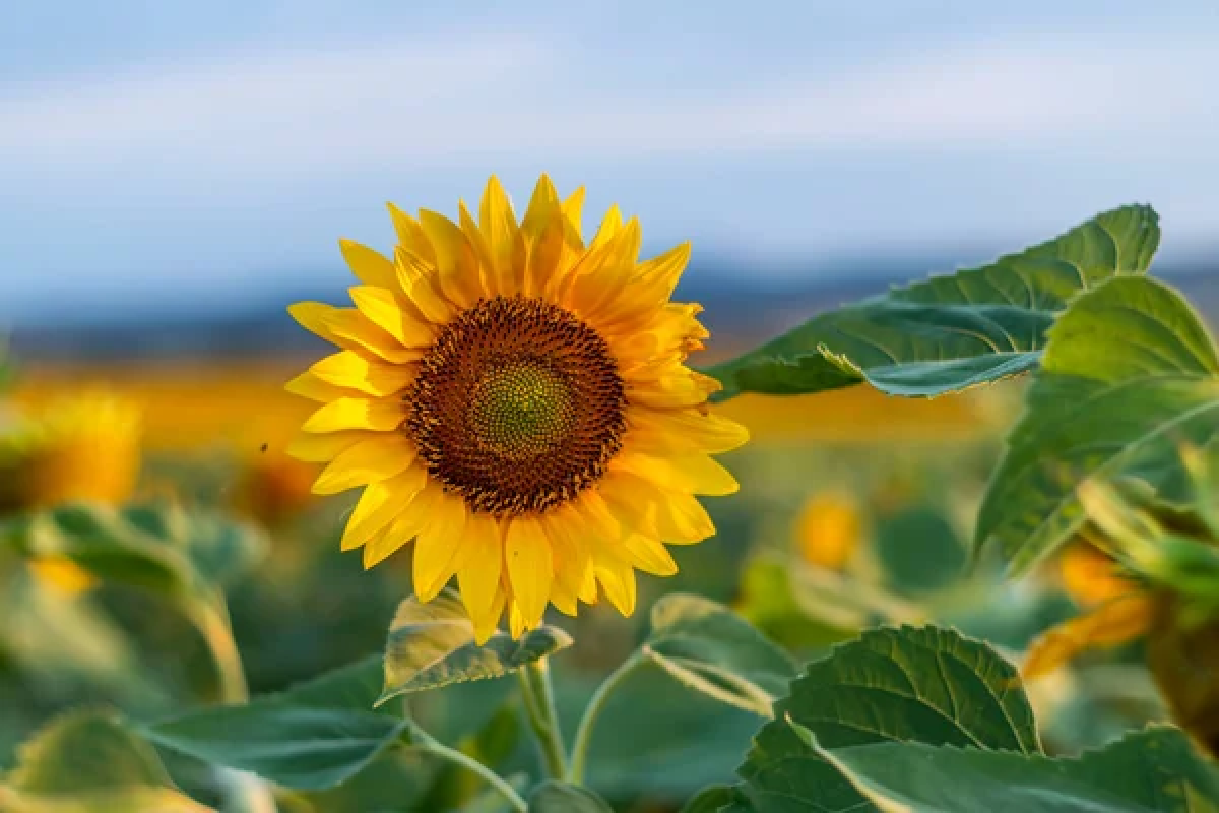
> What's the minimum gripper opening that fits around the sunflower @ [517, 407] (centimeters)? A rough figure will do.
My estimate is 16 cm.
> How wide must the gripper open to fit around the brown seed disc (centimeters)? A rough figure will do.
That'd be about 8 cm.
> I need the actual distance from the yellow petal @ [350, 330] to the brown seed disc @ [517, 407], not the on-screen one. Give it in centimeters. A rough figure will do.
Close to 10 cm.
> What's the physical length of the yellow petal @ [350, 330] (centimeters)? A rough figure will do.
Estimated 5 cm.
